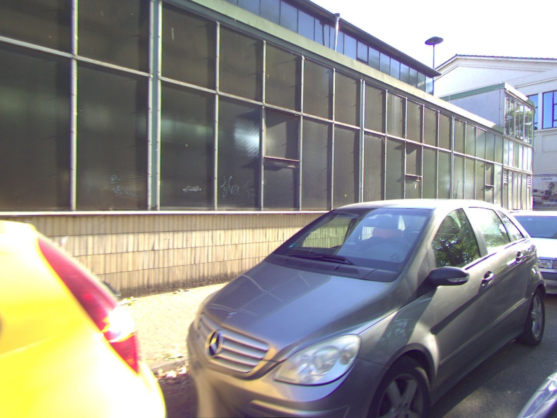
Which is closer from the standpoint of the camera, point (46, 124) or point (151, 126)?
point (46, 124)

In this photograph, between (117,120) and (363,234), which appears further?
(117,120)

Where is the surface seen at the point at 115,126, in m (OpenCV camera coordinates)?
(-2.26, -1.10, 4.79)

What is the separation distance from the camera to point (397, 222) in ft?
12.4

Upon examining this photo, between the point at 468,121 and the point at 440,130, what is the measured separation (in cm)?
221

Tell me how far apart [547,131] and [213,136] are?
29.6m

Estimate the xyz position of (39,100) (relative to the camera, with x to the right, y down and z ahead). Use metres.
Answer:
(-2.93, -1.28, 4.25)

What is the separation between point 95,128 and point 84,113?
8.8 inches

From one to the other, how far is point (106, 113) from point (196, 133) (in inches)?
51.8

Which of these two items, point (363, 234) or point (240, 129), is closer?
point (363, 234)

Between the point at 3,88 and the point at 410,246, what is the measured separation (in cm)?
507

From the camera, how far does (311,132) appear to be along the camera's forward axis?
285 inches

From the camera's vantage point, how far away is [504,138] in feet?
48.0

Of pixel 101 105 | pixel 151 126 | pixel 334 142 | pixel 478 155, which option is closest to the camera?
pixel 101 105

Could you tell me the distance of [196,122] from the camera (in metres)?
5.49

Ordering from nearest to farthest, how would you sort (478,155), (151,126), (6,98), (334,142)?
(6,98)
(151,126)
(334,142)
(478,155)

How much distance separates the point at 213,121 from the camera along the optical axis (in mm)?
5777

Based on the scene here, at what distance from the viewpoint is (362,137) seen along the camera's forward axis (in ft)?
27.1

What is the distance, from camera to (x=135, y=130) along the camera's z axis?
4.96m

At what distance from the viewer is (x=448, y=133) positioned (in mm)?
11172

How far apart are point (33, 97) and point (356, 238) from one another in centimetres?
425

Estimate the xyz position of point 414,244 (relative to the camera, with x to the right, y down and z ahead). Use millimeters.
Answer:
(1612, 399, 4090)

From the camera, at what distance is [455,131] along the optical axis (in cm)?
1160
